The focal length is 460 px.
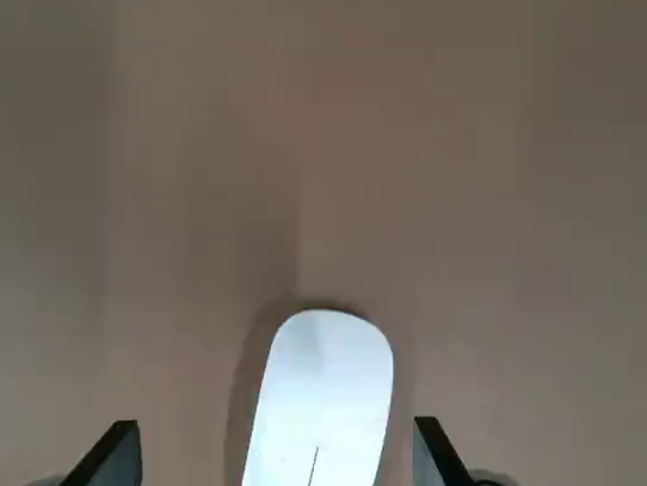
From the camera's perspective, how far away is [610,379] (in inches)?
8.58

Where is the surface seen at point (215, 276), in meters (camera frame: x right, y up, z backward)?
(-0.047, -0.015, -0.199)

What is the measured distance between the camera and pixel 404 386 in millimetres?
208

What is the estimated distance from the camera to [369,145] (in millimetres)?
206

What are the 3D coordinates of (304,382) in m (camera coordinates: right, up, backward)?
(-0.008, -0.059, -0.191)

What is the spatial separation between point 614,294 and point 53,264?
25.3 centimetres

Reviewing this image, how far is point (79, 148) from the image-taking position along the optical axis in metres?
0.193

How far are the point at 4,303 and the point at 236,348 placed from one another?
0.101m

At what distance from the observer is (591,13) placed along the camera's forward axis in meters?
0.217

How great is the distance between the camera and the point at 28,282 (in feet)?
0.626

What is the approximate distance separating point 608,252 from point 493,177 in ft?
0.214

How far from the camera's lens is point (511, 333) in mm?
213

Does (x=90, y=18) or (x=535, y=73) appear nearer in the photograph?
(x=90, y=18)

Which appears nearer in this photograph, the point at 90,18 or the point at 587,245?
the point at 90,18

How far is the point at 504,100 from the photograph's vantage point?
0.697 feet

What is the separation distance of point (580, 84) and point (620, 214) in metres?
0.062

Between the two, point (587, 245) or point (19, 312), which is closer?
point (19, 312)

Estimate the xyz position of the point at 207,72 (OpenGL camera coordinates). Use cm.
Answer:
(-5.0, 7.3, -19.9)

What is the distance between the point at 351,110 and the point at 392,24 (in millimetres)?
42

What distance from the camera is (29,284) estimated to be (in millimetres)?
191

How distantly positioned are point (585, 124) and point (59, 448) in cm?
27.6
